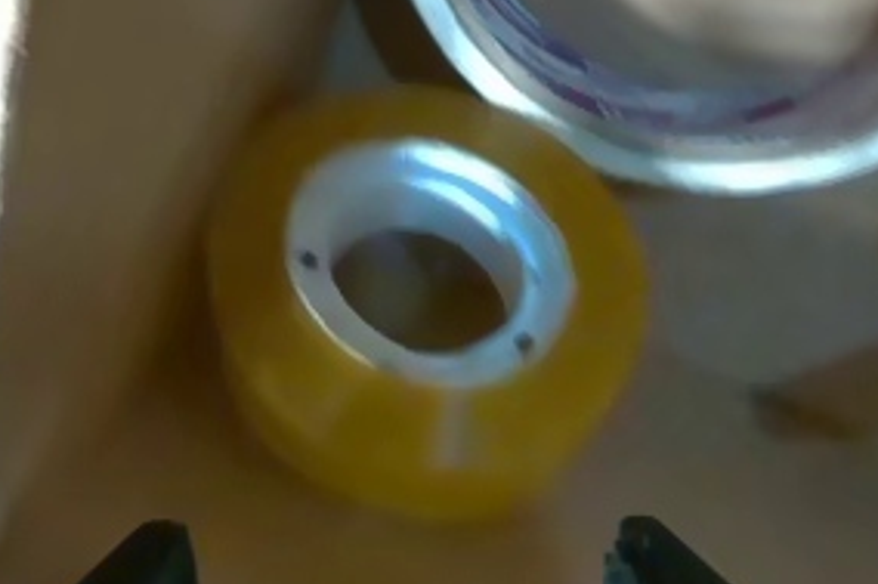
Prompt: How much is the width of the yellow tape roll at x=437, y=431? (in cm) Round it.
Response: Around 5 centimetres across.

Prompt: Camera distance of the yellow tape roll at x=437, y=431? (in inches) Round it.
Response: It's about 5 inches away.

